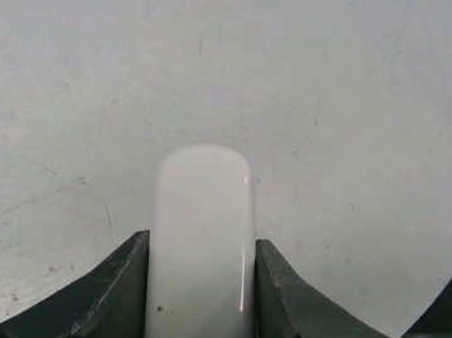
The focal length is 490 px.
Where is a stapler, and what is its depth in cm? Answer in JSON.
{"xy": [201, 198], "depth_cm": 12.9}
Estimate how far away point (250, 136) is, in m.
0.34
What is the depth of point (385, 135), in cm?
38.2
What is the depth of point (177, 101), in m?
0.34
